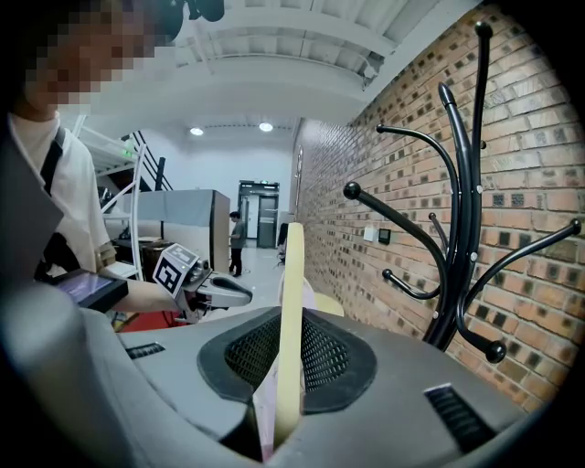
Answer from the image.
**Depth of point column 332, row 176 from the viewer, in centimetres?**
~171.3 cm

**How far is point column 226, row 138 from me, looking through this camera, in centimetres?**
~607.2 cm

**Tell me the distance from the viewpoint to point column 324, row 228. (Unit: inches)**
~75.8 in

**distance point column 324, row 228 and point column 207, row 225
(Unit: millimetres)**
~1699 mm

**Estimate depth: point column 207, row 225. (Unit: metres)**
~1.838 m

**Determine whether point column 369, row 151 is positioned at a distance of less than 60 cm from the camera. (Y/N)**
N

